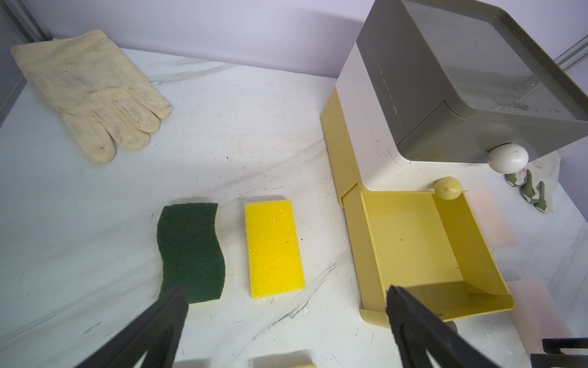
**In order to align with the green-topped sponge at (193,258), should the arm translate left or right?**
Hmm, left.

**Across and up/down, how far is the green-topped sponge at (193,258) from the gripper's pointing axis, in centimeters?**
Move the gripper 11.4 centimeters left and 10.0 centimeters down.

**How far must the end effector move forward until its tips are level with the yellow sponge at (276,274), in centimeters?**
12.1 centimeters in the pointing direction.

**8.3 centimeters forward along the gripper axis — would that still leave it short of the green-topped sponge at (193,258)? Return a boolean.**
True

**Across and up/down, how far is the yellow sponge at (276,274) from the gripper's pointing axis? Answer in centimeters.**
To center the yellow sponge at (276,274) on the tool axis, the gripper moves 1.6 centimeters left and 12.8 centimeters down.

